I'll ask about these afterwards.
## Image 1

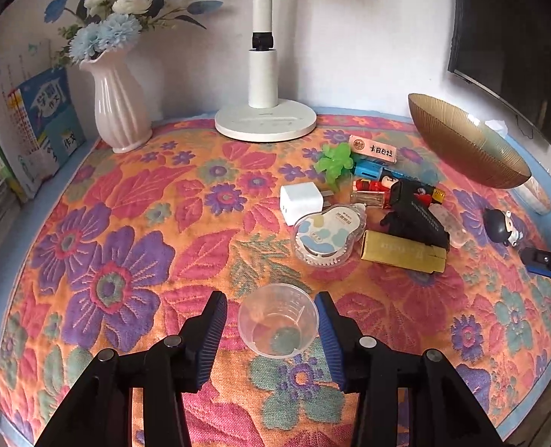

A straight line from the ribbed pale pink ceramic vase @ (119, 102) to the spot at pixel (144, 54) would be 15.9 centimetres long.
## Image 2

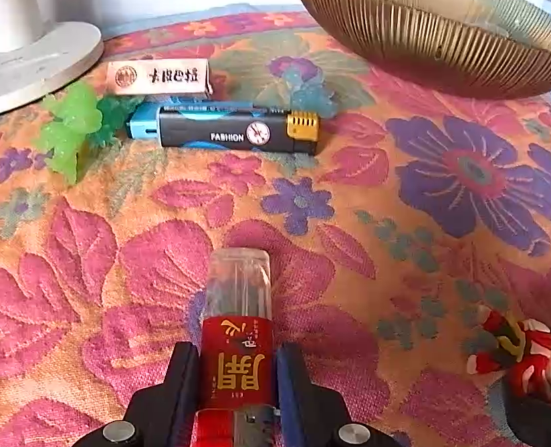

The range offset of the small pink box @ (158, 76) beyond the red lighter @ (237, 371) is 8.9 centimetres.
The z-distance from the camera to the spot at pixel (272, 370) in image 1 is 11.6 centimetres.
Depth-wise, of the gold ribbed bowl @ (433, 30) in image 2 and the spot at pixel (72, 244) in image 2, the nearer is the spot at pixel (72, 244) in image 2.
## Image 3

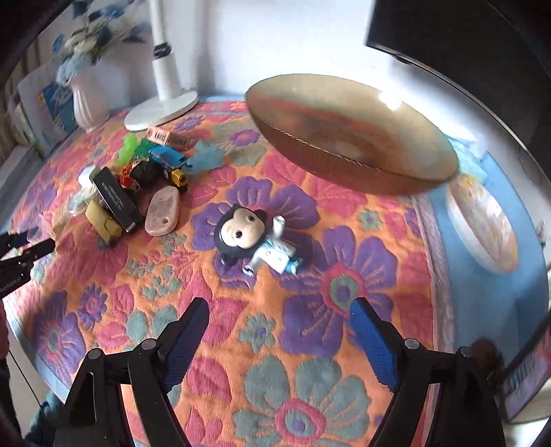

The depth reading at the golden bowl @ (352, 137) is 27.8 centimetres.
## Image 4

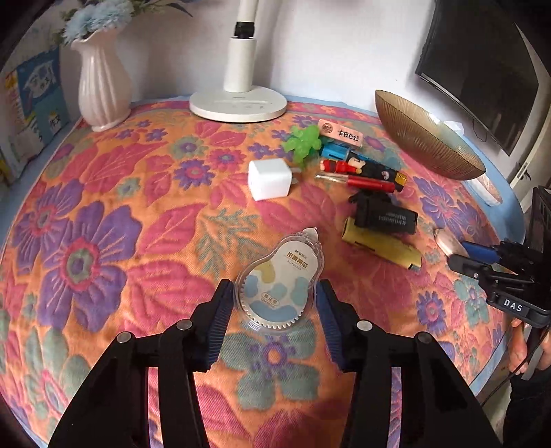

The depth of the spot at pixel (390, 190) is 17.1 centimetres.
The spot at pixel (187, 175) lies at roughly 18.2 centimetres from the camera.
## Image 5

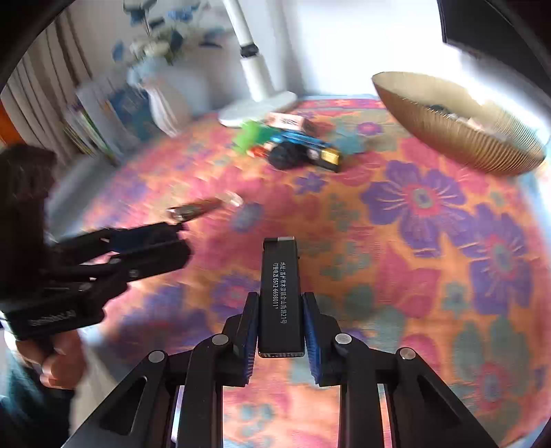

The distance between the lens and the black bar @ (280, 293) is 11.4 centimetres.
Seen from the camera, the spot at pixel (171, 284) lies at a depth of 16.3 centimetres.
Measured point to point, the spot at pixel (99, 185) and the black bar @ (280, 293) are 65.9 centimetres apart.
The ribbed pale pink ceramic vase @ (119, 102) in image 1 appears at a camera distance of 23.9 centimetres.
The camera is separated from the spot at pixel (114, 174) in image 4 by 16.8 centimetres.
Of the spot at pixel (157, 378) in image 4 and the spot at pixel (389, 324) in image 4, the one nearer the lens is the spot at pixel (157, 378) in image 4.
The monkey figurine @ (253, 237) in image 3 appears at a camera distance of 14.5 centimetres.
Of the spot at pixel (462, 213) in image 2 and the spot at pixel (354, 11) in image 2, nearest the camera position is the spot at pixel (462, 213) in image 2.
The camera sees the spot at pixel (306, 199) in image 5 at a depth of 18.5 centimetres.
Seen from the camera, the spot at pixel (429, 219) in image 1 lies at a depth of 16.8 centimetres.
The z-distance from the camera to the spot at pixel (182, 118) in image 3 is 29.4 centimetres.
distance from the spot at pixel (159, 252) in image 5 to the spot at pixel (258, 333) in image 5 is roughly 7.4 centimetres
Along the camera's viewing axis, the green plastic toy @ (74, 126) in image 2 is 18.2 centimetres out.
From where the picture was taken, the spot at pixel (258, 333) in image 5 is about 9.9 centimetres away.
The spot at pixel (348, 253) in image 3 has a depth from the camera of 17.6 centimetres.
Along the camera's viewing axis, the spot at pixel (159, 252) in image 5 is 11.3 centimetres out.
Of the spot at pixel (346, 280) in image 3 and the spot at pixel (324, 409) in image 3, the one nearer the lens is the spot at pixel (324, 409) in image 3.
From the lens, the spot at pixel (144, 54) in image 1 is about 29.8 centimetres away.
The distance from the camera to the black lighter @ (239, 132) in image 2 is 20.1 centimetres.
